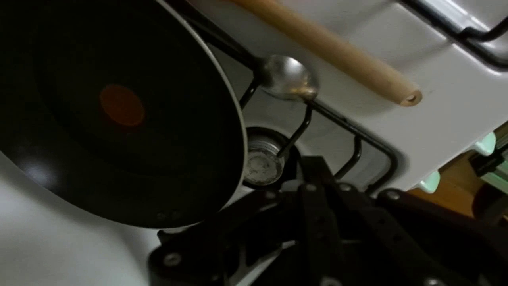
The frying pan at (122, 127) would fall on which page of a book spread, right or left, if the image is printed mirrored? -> right
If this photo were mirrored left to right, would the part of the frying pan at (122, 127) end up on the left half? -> no
